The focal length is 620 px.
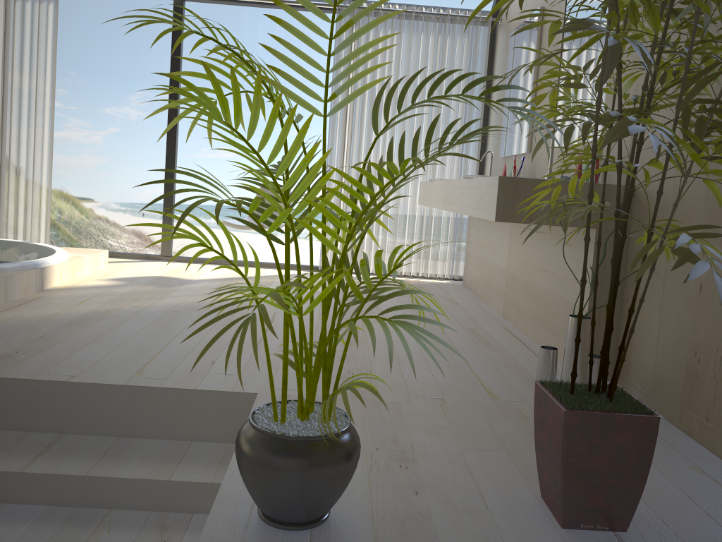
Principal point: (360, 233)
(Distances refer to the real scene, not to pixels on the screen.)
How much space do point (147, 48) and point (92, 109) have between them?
73.9 inches

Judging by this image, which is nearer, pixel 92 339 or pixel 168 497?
pixel 168 497

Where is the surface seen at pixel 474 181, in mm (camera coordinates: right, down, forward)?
(515, -234, 2821)

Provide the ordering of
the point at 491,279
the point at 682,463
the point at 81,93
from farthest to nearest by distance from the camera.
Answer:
the point at 81,93
the point at 491,279
the point at 682,463

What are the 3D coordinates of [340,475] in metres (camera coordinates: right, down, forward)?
(-0.04, 0.47, 1.21)

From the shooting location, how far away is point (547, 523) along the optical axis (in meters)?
1.34

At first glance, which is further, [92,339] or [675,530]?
[92,339]

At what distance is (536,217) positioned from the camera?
2.41 metres

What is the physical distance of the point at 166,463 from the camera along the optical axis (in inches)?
73.4

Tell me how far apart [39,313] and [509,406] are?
2.16 metres

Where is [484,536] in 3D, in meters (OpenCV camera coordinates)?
(0.25, 0.62, 1.27)

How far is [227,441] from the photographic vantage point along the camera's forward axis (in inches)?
80.1

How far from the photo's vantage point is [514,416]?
1990 millimetres

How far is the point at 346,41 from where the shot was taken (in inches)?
45.6

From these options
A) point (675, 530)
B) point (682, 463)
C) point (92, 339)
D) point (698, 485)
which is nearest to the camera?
point (675, 530)

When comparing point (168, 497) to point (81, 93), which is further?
point (81, 93)

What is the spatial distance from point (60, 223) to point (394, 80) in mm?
11142

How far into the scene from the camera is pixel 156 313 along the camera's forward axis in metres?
3.08

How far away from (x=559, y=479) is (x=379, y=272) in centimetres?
59

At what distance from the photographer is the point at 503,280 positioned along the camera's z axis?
3.71 m

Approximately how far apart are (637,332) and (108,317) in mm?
2284

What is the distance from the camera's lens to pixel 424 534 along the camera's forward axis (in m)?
1.26

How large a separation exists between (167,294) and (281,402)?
2518 millimetres
